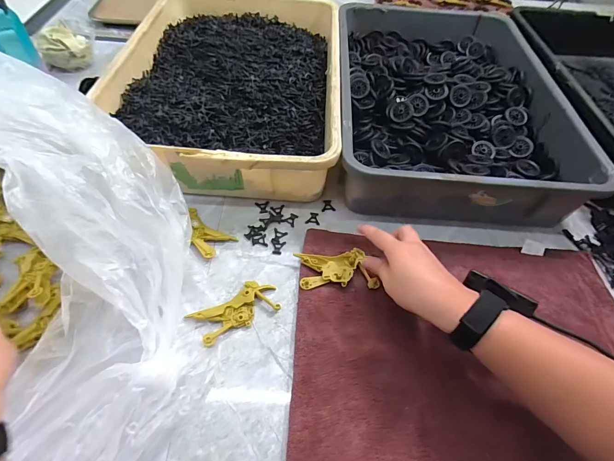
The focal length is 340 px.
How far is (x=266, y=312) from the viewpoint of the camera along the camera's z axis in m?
0.412

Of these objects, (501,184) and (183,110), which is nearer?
(501,184)

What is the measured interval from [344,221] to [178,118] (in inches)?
11.23

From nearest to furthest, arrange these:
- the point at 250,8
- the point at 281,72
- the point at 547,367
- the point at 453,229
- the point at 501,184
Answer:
the point at 547,367 → the point at 501,184 → the point at 453,229 → the point at 281,72 → the point at 250,8

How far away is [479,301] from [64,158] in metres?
0.423

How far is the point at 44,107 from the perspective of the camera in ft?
1.116

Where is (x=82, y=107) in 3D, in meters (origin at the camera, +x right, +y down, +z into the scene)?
(-0.238, -0.131, 0.365)

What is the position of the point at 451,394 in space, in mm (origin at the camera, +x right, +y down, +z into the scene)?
(155, 175, 368)

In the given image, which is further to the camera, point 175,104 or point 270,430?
point 175,104

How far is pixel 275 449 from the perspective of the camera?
33.0 centimetres

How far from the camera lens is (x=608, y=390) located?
0.864 ft

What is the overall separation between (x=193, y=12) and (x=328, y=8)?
0.286 meters

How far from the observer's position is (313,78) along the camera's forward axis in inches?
24.52

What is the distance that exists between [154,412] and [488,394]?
338 mm

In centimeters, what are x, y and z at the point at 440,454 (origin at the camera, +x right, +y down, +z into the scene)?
(12.7, 21.4, 32.9)

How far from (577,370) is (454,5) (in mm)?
1016

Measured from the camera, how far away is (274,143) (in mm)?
539

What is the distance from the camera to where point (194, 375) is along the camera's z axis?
348 millimetres

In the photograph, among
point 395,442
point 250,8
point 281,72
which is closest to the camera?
point 395,442

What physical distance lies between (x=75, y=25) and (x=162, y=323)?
2.664ft

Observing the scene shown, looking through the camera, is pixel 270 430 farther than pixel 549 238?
No

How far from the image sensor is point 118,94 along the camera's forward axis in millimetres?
537

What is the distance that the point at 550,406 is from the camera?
293mm
